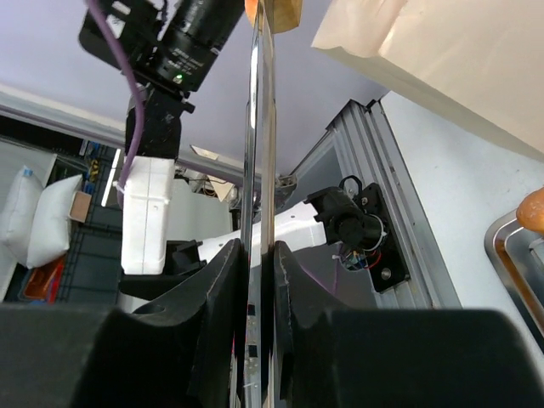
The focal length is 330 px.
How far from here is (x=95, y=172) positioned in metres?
2.582

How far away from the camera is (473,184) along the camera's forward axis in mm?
471

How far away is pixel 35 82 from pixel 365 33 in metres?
0.658

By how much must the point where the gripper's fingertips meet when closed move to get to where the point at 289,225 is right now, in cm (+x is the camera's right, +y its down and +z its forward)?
(3.3, 0.9, 36.5)

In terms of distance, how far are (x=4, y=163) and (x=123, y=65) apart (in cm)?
292.0

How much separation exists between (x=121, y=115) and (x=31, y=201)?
2.080m

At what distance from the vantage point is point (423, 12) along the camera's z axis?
8.91 inches

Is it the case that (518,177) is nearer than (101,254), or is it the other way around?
(518,177)

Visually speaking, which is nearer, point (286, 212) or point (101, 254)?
point (286, 212)

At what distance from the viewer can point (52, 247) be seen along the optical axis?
2139mm

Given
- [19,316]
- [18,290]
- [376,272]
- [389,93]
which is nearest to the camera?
[19,316]

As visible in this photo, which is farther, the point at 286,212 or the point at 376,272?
the point at 376,272

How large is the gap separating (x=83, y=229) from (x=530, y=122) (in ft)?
8.269

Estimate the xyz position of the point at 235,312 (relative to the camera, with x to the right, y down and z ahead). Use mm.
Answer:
(-12, 34, 111)

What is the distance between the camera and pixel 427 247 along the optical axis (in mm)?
513

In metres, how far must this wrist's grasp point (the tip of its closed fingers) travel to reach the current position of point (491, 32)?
0.244

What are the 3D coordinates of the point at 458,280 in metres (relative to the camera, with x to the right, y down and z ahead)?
(0.258, 0.098, 0.457)

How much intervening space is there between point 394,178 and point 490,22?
15.11 inches

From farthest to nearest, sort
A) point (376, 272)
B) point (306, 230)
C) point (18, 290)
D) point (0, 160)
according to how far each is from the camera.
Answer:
point (0, 160) → point (18, 290) → point (376, 272) → point (306, 230)

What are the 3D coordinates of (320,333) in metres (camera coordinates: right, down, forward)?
(0.005, 0.013, 0.035)

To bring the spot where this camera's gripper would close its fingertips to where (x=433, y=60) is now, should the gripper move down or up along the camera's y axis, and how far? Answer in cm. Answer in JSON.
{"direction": "up", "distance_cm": 12.7}

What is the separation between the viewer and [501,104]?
28.1 centimetres

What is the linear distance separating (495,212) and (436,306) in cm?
15.4

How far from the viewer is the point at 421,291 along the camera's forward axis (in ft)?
1.665

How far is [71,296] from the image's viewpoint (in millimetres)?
2031

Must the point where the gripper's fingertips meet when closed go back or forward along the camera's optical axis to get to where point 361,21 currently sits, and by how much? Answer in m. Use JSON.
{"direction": "forward", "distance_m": 0.139}

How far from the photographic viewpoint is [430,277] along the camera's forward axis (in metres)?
0.498
